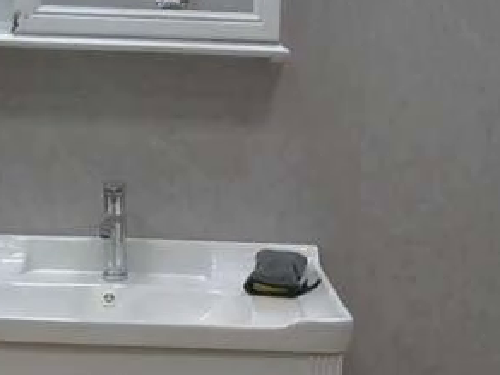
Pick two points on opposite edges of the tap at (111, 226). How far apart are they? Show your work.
True size ~ 19.2 cm
Edges: (110, 182), (113, 279)
Size in the image = sqrt((113 - 110)**2 + (279 - 182)**2) = 97 px
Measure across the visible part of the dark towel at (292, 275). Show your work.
True size ~ 12.2 cm
Edges: (253, 271), (320, 278)
Size in the image = sqrt((320 - 253)**2 + (278 - 271)**2) = 67 px
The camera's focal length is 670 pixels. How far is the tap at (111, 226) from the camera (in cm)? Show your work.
Depth = focal length * true size / size in the image = 670 * 19.2 / 97 = 132.6 cm
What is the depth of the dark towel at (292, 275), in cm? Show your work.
Depth = focal length * true size / size in the image = 670 * 12.2 / 67 = 122.0 cm
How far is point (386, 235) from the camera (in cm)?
137.9
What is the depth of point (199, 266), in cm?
134.7
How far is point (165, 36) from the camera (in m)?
1.20
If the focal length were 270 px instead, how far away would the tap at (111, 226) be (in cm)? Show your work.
Depth = focal length * true size / size in the image = 270 * 19.2 / 97 = 53.4 cm
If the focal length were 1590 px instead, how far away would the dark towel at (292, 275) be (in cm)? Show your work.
Depth = focal length * true size / size in the image = 1590 * 12.2 / 67 = 289.5 cm
